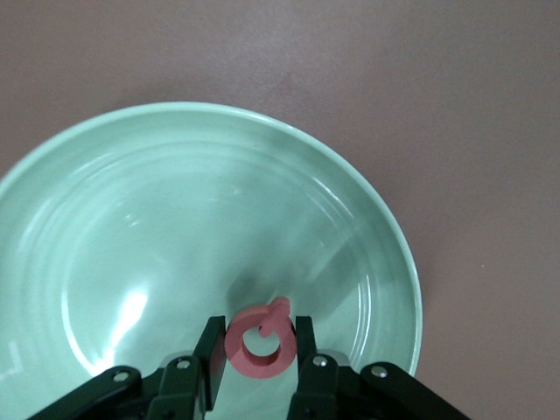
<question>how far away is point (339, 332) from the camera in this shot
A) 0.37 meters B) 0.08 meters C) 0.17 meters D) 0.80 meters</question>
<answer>C)</answer>
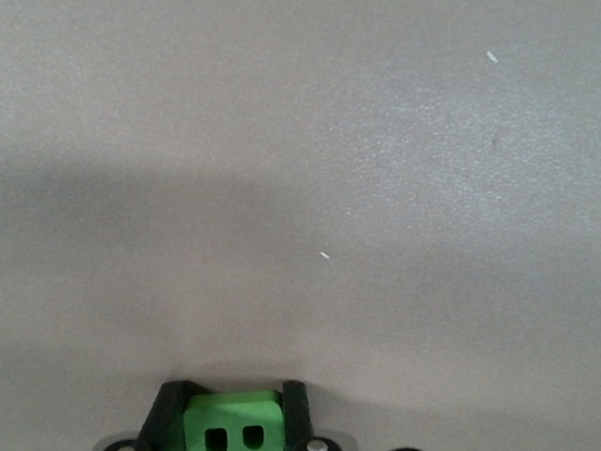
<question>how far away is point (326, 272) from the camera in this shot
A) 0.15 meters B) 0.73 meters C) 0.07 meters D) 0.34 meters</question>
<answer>A)</answer>
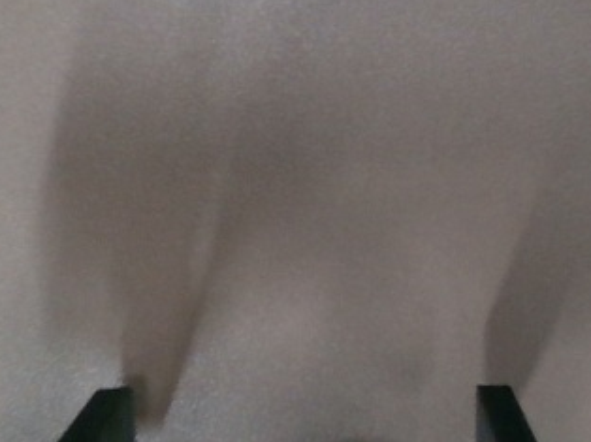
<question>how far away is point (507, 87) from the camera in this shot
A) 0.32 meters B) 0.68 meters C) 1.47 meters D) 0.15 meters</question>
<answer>D)</answer>
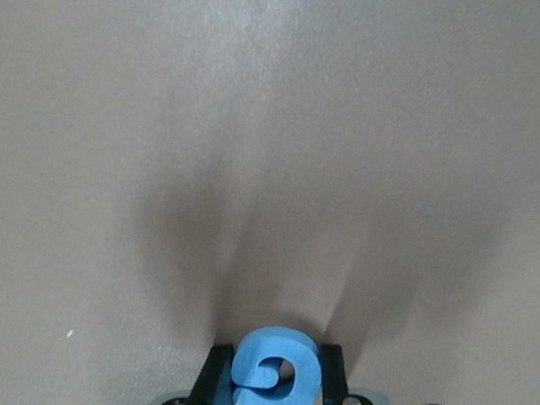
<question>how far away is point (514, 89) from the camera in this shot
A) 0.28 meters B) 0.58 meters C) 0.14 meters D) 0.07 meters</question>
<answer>C)</answer>
